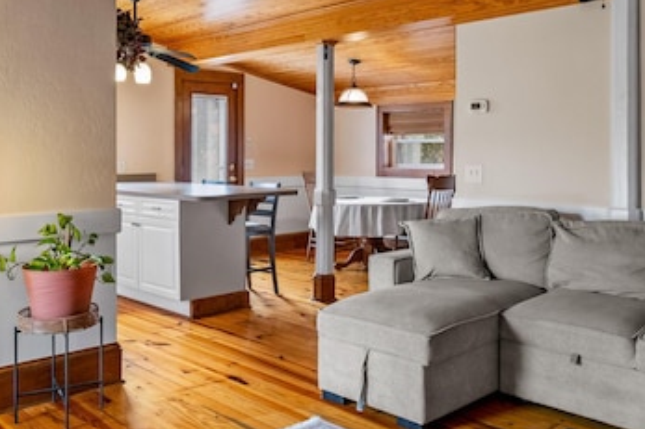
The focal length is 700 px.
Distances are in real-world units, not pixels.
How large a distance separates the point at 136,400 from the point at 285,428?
81cm

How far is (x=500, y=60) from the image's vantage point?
187 inches

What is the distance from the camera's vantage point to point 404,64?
7.14 meters

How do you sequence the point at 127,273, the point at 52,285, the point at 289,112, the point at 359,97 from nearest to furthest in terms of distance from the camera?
1. the point at 52,285
2. the point at 127,273
3. the point at 359,97
4. the point at 289,112

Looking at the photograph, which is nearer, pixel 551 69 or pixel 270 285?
pixel 551 69

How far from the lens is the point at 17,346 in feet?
10.8

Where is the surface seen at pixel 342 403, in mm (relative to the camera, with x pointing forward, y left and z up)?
(3497, -95, -913)

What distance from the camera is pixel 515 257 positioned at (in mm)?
4114

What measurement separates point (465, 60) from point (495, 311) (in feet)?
6.98

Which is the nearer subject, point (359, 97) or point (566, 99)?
point (566, 99)

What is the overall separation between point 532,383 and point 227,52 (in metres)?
4.22

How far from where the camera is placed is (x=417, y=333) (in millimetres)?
3151

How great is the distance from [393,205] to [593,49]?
2784 millimetres

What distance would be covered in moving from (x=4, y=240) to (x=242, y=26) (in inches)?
138

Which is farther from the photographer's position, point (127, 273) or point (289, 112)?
point (289, 112)

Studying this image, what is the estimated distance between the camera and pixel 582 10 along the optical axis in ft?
14.1

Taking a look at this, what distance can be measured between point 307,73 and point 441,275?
4.46 metres

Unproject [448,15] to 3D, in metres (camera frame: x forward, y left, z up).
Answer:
(4.76, -0.87, 1.37)

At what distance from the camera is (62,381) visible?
11.5 feet

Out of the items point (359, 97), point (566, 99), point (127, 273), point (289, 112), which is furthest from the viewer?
point (289, 112)

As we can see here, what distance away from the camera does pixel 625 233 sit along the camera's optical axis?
12.5 feet

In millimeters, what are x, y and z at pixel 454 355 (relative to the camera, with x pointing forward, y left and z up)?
(3265, -593, -632)

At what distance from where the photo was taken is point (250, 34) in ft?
20.1
